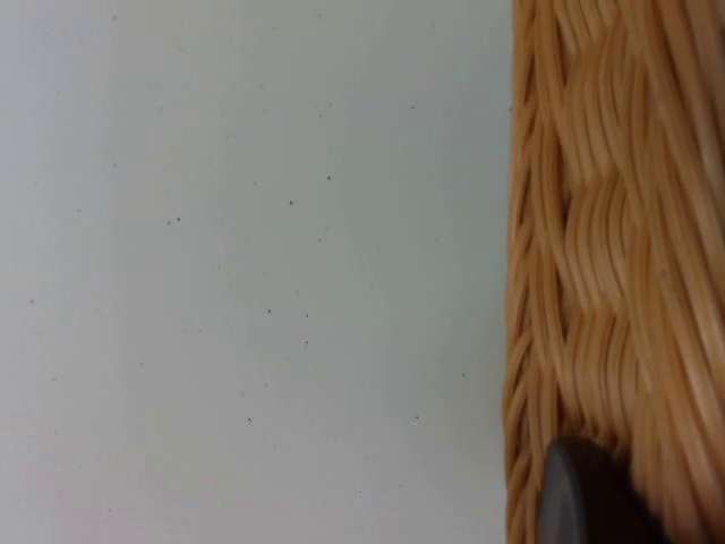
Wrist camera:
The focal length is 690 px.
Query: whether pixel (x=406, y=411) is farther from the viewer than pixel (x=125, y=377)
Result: Yes.
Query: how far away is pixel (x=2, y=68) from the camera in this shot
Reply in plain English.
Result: The z-distance from the camera to pixel (x=2, y=68) is 180 mm.
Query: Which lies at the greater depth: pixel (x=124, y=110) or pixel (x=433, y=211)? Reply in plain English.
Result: In terms of distance to the camera, between pixel (x=124, y=110) and pixel (x=433, y=211) the larger belongs to pixel (x=433, y=211).
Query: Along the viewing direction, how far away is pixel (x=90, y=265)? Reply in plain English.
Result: Pixel (x=90, y=265) lies at roughly 186 mm from the camera.
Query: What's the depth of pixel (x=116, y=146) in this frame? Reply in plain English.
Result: Judging by eye, pixel (x=116, y=146) is 190 mm from the camera.
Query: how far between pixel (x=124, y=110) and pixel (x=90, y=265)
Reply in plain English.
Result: Pixel (x=124, y=110) and pixel (x=90, y=265) sit about 43 mm from each other.
